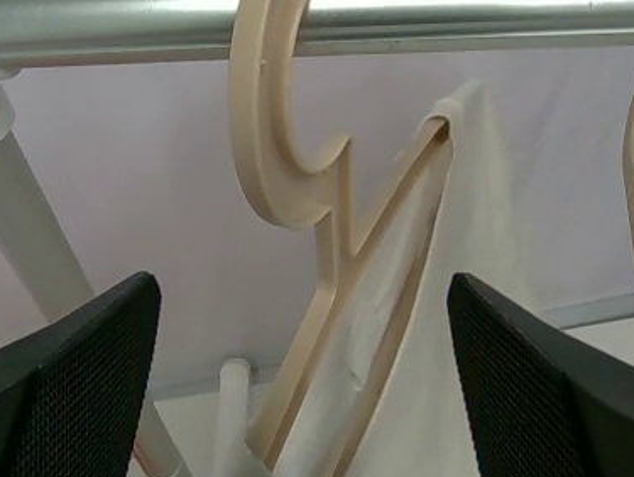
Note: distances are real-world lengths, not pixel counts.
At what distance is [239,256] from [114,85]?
192mm

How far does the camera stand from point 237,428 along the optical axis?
641 mm

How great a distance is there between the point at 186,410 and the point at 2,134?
54.4 cm

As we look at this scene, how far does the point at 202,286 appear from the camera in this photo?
0.578 m

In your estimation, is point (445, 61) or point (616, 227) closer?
point (445, 61)

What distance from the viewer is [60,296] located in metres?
0.231

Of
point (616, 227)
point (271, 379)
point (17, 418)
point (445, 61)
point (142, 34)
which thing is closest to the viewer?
point (17, 418)

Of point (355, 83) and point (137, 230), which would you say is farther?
point (137, 230)

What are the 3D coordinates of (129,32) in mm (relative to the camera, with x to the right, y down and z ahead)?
(-41, -45, 141)

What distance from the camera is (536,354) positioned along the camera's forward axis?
0.099 metres

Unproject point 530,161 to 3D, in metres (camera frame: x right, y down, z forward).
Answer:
(0.168, -0.061, 0.520)

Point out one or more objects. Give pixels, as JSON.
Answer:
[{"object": "shirt", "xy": [437, 440]}, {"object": "beige hanger", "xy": [259, 119]}]

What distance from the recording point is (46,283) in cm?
22.3

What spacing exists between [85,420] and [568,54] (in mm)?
430

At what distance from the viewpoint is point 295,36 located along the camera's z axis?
136mm

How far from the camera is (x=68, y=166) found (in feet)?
1.489

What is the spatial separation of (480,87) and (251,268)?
24.7 centimetres

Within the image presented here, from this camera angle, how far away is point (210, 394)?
685 mm
